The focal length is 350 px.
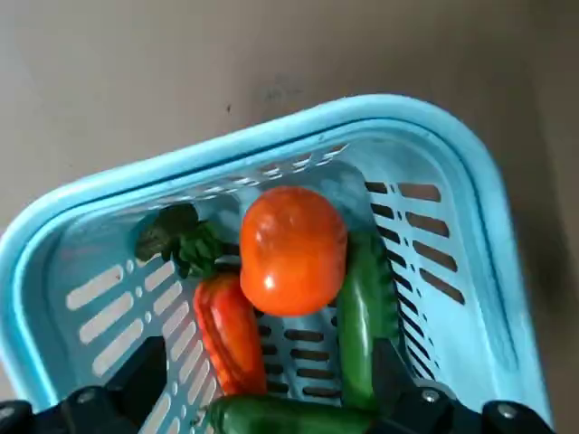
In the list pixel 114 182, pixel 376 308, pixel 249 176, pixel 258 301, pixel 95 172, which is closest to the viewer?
pixel 114 182

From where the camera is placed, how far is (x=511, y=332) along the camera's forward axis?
5.51 inches

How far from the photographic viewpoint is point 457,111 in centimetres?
27.4

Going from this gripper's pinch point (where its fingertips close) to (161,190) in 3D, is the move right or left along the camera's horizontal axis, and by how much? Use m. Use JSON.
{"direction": "left", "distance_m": 0.039}

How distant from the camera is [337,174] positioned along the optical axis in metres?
0.27

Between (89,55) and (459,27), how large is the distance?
0.920ft

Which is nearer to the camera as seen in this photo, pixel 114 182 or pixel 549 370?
pixel 114 182

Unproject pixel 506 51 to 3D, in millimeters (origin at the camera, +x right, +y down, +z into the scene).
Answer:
(166, -129, 268)

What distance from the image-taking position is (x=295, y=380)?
30.0 cm

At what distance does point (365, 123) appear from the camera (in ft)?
0.41

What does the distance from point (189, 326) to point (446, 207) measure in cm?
19.8

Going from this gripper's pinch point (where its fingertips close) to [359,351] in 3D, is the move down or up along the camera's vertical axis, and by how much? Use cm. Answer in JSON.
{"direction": "down", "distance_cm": 4.1}

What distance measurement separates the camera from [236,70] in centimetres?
26.5

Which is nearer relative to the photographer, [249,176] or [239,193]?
[249,176]

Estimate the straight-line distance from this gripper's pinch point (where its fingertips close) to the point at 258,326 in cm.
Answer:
14.3

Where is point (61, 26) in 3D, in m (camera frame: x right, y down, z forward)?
(-0.170, -0.142, 0.257)

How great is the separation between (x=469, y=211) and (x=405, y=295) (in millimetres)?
120

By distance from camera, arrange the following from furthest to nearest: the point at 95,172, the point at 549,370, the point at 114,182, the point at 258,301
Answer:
1. the point at 549,370
2. the point at 95,172
3. the point at 258,301
4. the point at 114,182

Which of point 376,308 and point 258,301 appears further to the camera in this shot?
point 376,308

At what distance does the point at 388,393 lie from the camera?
0.382 feet

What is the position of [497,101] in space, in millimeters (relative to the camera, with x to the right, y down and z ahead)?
(162, -92, 273)

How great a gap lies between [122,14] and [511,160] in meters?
0.32

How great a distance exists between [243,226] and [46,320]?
0.11 meters

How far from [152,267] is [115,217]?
0.09m

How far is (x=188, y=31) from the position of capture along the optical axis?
260 millimetres

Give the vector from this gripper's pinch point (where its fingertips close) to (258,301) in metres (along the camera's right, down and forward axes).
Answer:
(-0.011, -0.004, 0.060)

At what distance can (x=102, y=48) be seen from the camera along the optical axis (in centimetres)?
26.0
